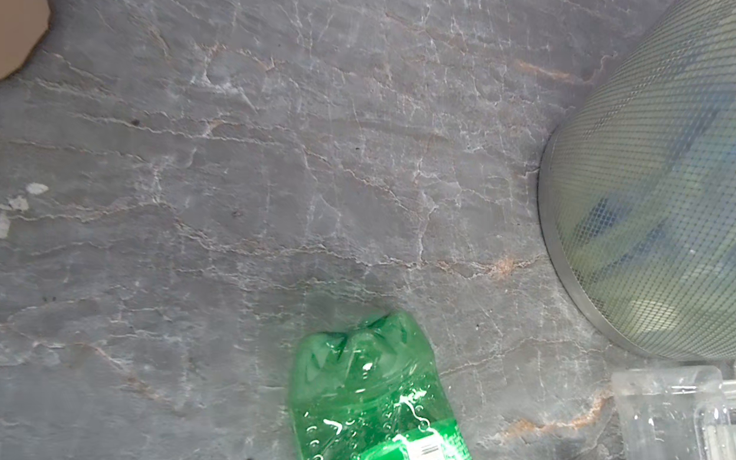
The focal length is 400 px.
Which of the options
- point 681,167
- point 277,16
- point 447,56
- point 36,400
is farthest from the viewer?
point 447,56

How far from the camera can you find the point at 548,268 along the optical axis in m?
0.27

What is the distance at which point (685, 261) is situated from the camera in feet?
0.59

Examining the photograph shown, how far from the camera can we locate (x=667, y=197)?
0.18m

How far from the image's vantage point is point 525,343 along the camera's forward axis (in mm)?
251

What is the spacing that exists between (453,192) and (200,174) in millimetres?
154

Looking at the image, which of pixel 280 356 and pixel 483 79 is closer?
pixel 280 356

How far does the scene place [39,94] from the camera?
9.65 inches

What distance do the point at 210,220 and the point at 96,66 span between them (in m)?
0.10

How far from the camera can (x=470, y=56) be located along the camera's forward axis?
1.044 ft

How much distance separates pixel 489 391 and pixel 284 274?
0.465 feet

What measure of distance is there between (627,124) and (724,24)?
0.06m

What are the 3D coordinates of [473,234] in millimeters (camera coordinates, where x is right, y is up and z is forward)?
(75, -3, 269)

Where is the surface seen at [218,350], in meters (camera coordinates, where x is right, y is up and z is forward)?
(-0.074, -0.059, 0.220)

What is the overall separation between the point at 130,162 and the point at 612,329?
1.020 feet

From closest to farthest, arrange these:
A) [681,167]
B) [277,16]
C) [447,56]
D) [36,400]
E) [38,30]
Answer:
[681,167], [36,400], [38,30], [277,16], [447,56]

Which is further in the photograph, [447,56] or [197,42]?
[447,56]

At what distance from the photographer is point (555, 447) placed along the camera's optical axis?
9.14 inches

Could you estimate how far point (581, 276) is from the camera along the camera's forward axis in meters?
0.25

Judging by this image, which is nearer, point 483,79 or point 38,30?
point 38,30

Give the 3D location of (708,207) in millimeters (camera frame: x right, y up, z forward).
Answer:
(160, 11, 162)

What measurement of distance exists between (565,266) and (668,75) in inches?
4.94

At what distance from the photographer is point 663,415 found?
20.8 centimetres
